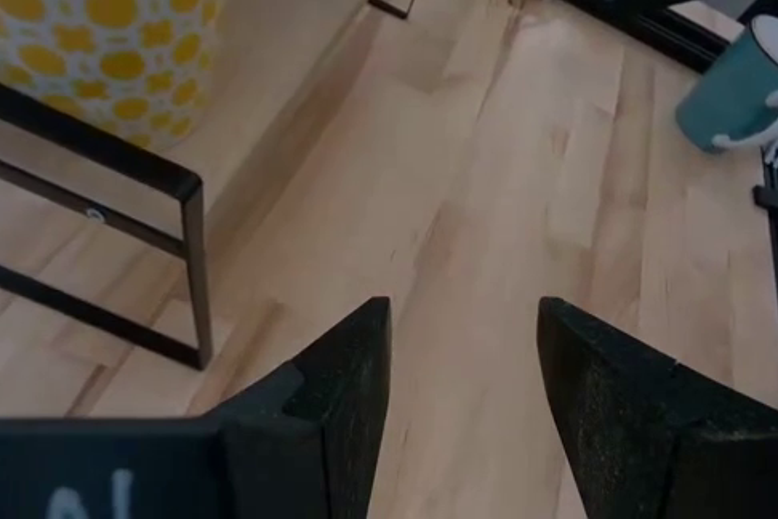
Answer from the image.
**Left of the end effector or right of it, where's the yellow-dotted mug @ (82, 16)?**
left

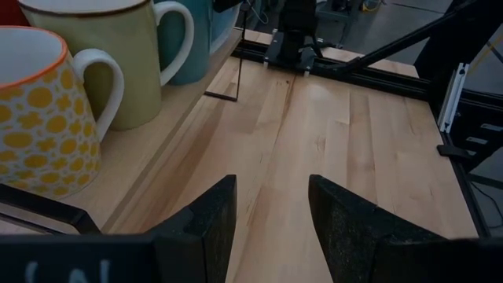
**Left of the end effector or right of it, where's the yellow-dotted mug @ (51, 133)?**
left

